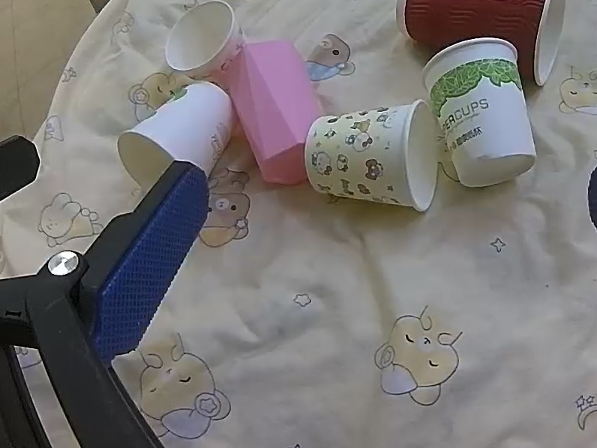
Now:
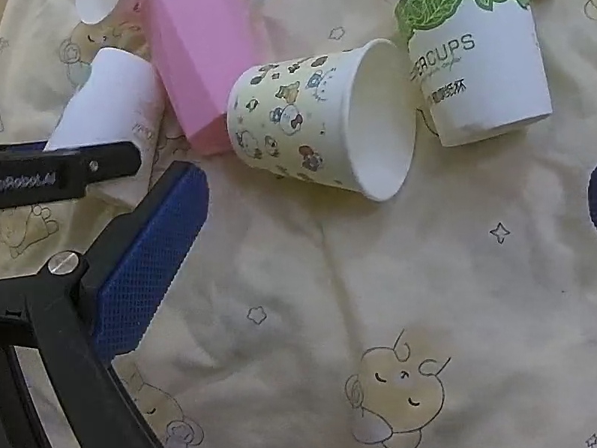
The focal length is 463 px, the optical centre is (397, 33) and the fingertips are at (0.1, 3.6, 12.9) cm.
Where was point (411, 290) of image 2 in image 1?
[431, 280]
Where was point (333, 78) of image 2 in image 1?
[396, 115]
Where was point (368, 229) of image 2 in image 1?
[398, 237]
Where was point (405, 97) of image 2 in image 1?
[433, 148]
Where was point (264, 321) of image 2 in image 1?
[308, 304]
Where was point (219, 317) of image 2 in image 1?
[267, 300]
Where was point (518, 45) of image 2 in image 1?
[516, 112]
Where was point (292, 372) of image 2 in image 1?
[327, 345]
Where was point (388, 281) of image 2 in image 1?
[413, 273]
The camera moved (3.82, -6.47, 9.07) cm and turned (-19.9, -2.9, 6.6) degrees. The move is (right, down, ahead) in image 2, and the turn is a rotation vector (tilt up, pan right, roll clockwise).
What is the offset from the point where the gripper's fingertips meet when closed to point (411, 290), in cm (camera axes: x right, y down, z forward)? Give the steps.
Same point in image 1: (431, 280)
Lens distortion: large, but it mostly cancels out here
With the camera's turn undone = (431, 280) rotated by (19.9, 2.9, -6.6) degrees = (467, 95)
Disparity in y = 95 - 290 = -195 px
Pixels from centre = 95 - 33 = 62 px
Depth = (focal length * move down - pixels from centre * move ahead) / disparity = (463 * (-6.47) - 62 * 9.07) / (-195) = (-2995.61 - 562.34) / (-195) = -3557.95 / (-195) = 18.2 cm
Right of the camera ~ 0.6 cm
Down from the camera ~ 11.4 cm
Offset = (right, down, depth) - fingertips = (0.6, 11.4, 18.2) - (0.1, 3.6, 12.9) = (0.5, 7.8, 5.3) cm
Between the fingers? no
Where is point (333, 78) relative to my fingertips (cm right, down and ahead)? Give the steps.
Same point in image 1: (396, 115)
Lens distortion: small
With the camera's turn undone = (396, 115) rotated by (19.9, 2.9, -6.6) degrees = (420, -49)
Disparity in y = -49 - 78 = -127 px
Pixels from centre = -49 - 33 = -82 px
Depth = (focal length * move down - pixels from centre * move ahead) / disparity = (463 * (-6.47) - (-82) * 9.07) / (-127) = (-2995.61 - (-743.74)) / (-127) = -2251.87 / (-127) = 17.7 cm
Right of the camera = (x - centre x) * depth / focal length = (333 - 397) * 17.7 / 463 = -2.4 cm
Down from the camera = (y - centre y) * depth / focal length = (78 - 33) * 17.7 / 463 = 1.7 cm
Offset = (right, down, depth) - fingertips = (-2.4, 1.7, 17.7) - (0.1, 3.6, 12.9) = (-2.5, -1.9, 4.8) cm
Between the fingers? no
